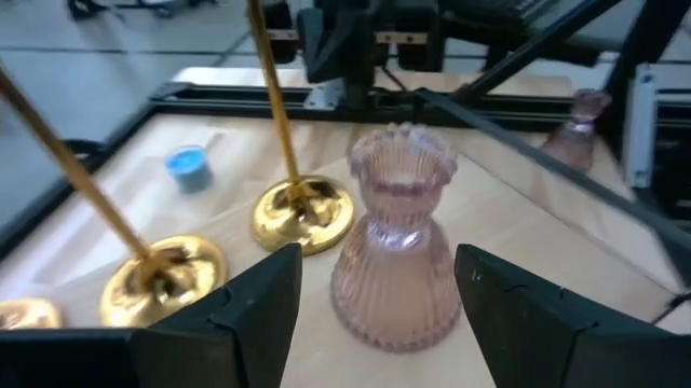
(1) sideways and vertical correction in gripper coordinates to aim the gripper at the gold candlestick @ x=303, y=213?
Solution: 38 mm to the left, then 27 mm down
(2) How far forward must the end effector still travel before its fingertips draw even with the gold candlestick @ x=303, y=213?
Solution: 101 mm
